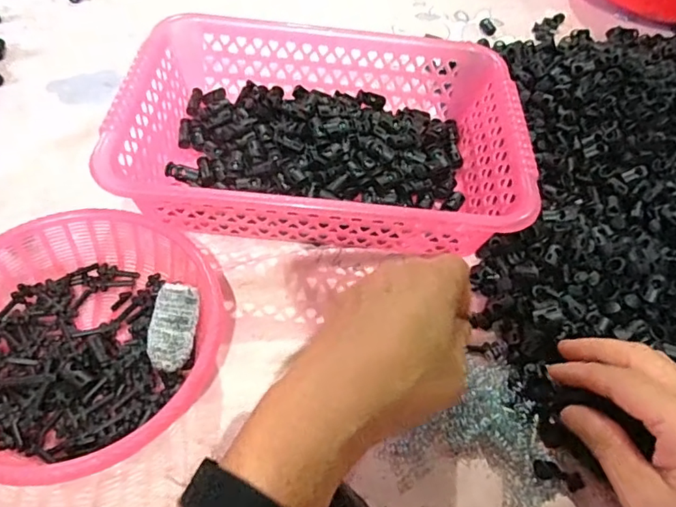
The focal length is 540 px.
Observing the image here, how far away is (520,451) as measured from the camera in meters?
0.341

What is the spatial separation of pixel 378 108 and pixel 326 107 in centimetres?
5.2

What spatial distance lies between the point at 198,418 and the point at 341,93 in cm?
31.4

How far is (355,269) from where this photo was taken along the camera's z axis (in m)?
0.419

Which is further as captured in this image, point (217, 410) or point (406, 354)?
point (217, 410)

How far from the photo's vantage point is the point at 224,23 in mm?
468

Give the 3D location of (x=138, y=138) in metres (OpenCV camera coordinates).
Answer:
(-0.151, -0.087, 0.403)

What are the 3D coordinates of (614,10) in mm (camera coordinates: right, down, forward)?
(350, -309, 683)

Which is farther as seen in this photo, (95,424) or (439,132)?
(439,132)

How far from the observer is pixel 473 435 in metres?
0.343

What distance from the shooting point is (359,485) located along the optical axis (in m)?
0.324

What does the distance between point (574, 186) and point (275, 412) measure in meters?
0.362

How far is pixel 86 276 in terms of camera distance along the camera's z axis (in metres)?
0.385

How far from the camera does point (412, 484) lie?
0.330m

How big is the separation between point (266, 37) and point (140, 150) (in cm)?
16.2

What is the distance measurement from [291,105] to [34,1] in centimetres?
34.8

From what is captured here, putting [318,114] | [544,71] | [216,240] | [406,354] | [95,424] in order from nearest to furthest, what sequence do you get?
[406,354]
[95,424]
[216,240]
[318,114]
[544,71]

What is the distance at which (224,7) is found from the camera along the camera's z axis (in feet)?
2.027

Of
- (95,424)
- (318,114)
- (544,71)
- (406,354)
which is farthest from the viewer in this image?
(544,71)

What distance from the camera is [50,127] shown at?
471 mm

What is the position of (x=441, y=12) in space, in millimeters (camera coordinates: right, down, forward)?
(125, -295, 653)

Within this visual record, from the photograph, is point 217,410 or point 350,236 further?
point 350,236
